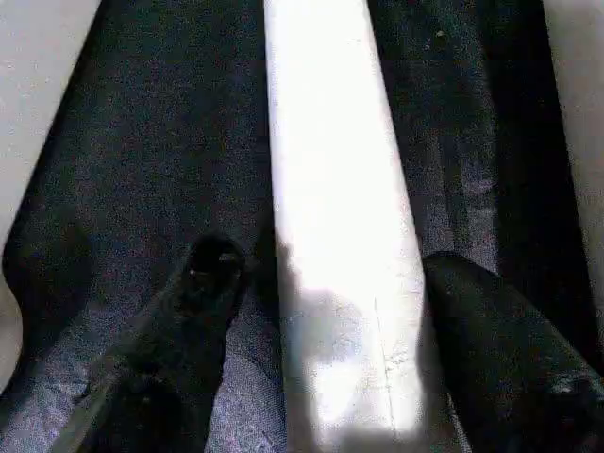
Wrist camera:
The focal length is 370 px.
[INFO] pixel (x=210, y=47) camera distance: 16.4cm.
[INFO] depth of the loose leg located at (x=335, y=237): 9.5cm.
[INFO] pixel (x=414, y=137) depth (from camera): 13.8cm.
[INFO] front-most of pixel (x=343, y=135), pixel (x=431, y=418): Pixel (x=431, y=418).
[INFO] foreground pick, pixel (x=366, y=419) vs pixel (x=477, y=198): Pixel (x=366, y=419).
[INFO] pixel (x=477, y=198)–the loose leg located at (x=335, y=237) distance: 6.4cm.
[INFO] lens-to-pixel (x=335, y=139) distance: 10.4cm.
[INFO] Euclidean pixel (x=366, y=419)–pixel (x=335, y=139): 7.0cm.
